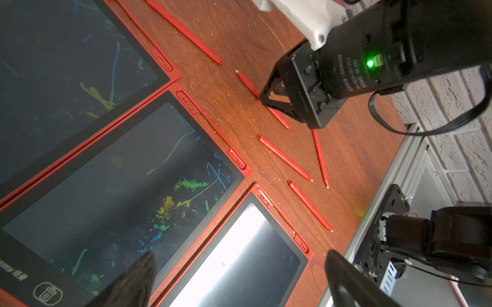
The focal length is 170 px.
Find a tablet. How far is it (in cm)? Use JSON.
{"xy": [135, 196], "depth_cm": 17.7}
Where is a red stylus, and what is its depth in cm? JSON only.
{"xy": [293, 186], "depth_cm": 26.1}
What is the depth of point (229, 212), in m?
0.22
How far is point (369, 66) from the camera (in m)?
0.13
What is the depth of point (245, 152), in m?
0.23
